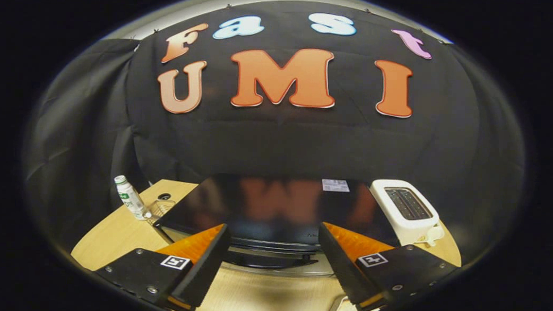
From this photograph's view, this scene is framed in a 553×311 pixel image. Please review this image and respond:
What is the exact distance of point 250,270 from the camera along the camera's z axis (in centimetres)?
27.0

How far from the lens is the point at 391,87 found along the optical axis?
533 millimetres

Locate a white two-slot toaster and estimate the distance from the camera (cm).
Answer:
[407, 208], 28.3 cm

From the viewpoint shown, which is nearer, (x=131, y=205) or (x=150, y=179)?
(x=131, y=205)

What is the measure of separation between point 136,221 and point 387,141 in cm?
101.4

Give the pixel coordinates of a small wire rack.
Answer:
[162, 208]

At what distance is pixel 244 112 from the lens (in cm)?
69.3

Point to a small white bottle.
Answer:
[131, 197]

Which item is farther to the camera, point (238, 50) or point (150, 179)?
point (150, 179)

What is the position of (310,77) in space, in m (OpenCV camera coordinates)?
(0.129, -0.340, 0.591)

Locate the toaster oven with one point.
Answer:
[269, 208]

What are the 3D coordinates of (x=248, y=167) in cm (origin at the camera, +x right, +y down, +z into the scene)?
(-13.1, 6.2, 79.0)

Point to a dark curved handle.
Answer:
(269, 259)

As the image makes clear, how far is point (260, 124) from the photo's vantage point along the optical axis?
27.61 inches

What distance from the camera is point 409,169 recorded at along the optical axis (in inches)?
24.52

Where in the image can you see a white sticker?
[335,185]

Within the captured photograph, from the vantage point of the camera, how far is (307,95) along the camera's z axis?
62.1 cm

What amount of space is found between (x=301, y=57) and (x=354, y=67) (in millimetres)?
207

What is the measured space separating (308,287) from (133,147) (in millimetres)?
1216

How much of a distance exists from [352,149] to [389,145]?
0.171 metres

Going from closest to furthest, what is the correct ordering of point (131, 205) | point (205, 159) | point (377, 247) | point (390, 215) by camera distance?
point (377, 247), point (390, 215), point (131, 205), point (205, 159)

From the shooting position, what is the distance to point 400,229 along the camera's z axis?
0.760ft

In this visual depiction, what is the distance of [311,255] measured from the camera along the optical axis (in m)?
0.174
